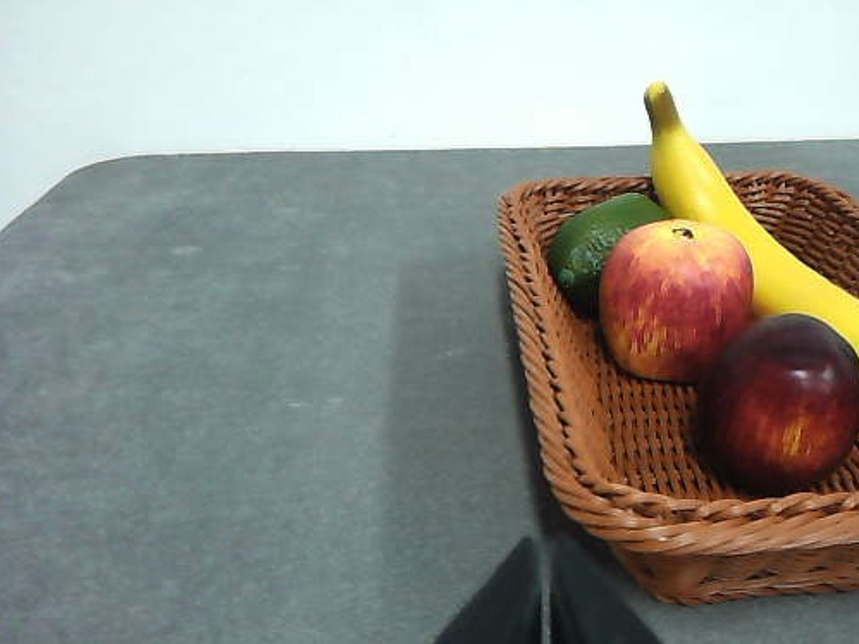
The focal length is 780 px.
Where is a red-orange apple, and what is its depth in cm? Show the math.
Location: (677, 276)
Endpoints: (676, 219), (676, 381)
Size in the image = 381 - 219 = 162 px
Real size ≈ 7.3 cm
Depth = focal length × real size / size in the image = 780 × 7.3 / 162 = 35.1 cm
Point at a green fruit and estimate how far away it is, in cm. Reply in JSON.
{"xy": [586, 240], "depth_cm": 39.8}
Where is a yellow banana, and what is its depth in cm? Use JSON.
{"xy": [689, 179], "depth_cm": 41.4}
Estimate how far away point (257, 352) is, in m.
0.405
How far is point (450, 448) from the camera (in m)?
0.340
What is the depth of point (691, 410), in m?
0.350
